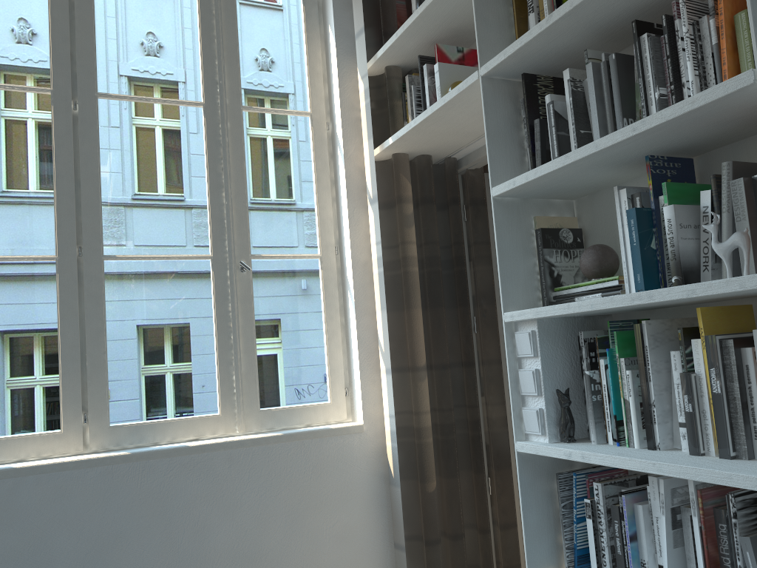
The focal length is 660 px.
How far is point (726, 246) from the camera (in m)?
1.28
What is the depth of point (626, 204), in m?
1.65
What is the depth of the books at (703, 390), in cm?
147.0
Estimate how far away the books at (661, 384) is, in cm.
159.3
